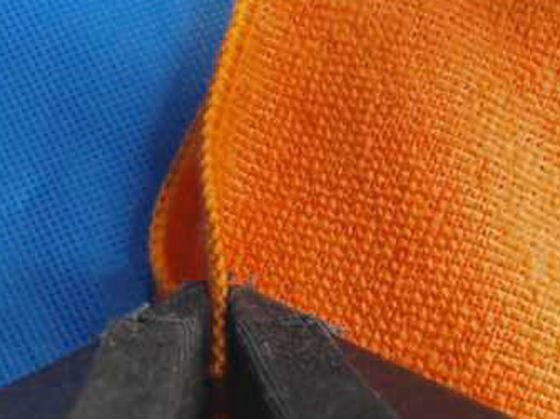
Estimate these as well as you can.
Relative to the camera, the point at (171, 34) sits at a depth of 194 millimetres.
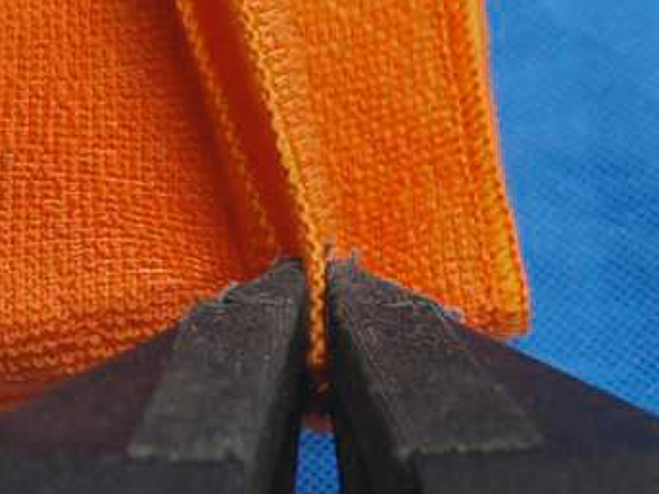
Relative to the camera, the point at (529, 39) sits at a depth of 204 millimetres.
